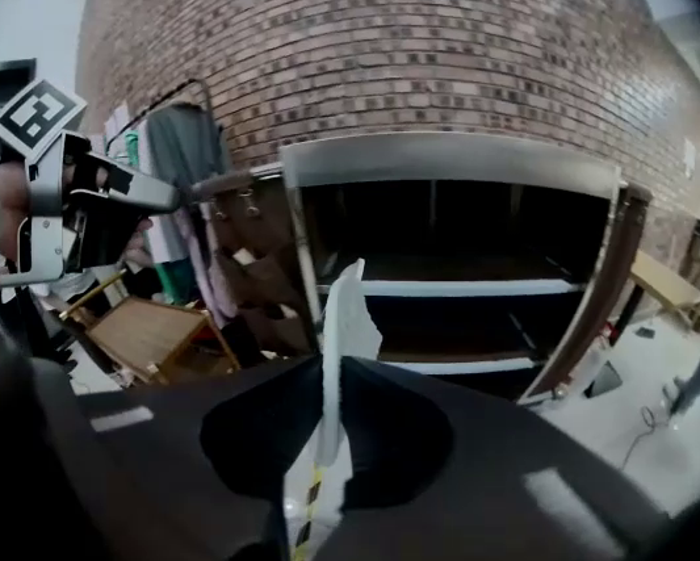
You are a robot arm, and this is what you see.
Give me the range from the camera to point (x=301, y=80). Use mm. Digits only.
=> 562
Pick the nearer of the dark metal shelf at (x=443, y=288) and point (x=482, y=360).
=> dark metal shelf at (x=443, y=288)
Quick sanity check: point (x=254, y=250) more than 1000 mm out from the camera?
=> nope
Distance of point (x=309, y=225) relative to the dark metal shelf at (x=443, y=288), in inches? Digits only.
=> 12.9
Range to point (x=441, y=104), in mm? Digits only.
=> 560
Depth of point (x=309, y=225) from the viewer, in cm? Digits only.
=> 38.8
